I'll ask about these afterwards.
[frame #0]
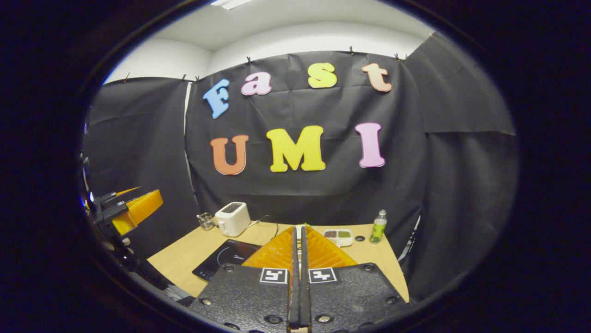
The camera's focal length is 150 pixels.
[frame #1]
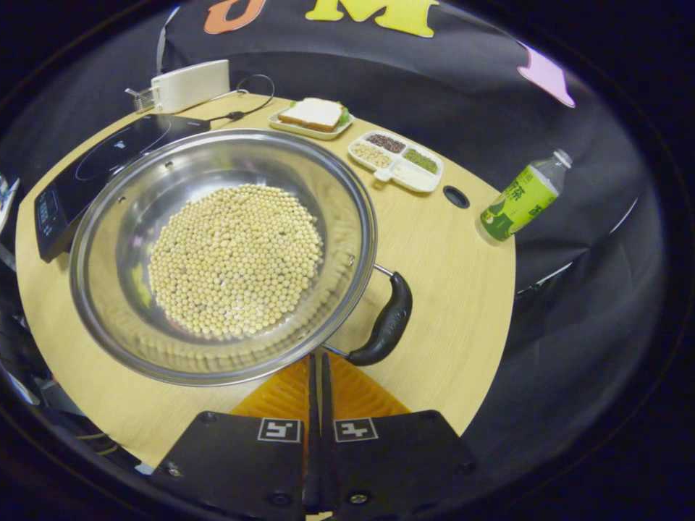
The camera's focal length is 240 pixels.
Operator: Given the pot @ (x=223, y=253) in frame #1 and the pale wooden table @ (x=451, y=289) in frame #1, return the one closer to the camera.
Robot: the pot
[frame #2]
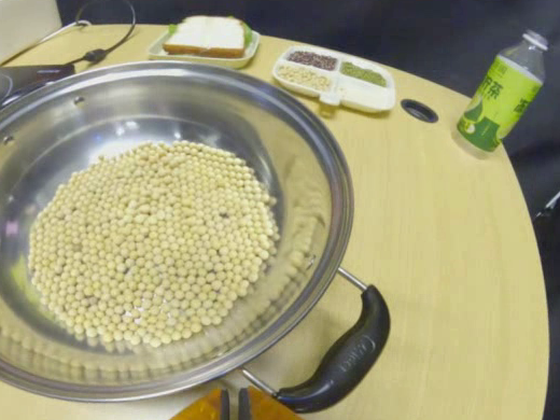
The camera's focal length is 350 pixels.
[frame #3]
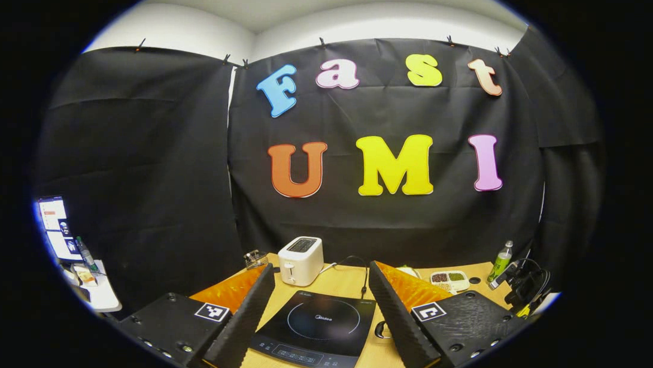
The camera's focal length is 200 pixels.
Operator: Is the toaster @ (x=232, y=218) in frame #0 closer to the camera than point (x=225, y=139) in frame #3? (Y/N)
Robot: Y
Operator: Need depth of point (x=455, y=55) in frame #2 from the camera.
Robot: approx. 23.4 inches
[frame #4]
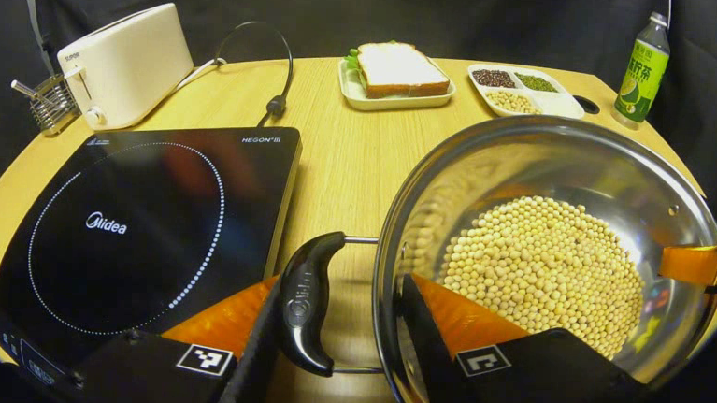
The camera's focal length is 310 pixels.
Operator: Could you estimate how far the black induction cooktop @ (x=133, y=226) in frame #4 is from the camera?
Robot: approx. 6.0 inches
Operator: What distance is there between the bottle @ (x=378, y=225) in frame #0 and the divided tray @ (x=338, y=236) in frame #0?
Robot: approx. 8.9 inches
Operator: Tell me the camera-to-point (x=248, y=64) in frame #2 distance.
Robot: approx. 18.3 inches
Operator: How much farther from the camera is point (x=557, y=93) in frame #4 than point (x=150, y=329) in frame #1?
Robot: 7.1 inches
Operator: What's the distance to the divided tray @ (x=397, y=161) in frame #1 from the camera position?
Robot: approx. 14.3 inches
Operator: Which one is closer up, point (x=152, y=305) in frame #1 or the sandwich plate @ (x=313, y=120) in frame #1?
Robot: point (x=152, y=305) in frame #1
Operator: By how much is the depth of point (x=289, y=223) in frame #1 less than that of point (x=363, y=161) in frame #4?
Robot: 1.8 inches
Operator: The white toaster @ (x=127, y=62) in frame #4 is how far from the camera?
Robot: approx. 10.0 inches
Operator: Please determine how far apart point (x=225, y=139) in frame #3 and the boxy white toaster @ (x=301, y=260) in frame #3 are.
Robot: approx. 32.2 inches
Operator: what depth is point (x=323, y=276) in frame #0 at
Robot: approx. 2.4 inches
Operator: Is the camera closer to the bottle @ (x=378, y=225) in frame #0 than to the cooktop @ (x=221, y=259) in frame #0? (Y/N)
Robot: N
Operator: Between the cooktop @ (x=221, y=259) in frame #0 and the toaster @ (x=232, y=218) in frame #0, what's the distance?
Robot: approx. 11.2 inches
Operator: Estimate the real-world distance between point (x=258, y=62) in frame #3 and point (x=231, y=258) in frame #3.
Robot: approx. 53.4 inches
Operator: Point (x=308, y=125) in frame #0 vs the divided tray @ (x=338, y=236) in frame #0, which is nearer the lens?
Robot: the divided tray @ (x=338, y=236) in frame #0
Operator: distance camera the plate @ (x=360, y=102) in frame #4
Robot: approx. 12.0 inches
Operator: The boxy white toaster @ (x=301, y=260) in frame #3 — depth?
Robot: approx. 22.9 inches
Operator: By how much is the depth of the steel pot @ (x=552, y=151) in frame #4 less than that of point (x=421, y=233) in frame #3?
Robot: 21.1 inches
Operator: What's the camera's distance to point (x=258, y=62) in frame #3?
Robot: approx. 36.4 inches
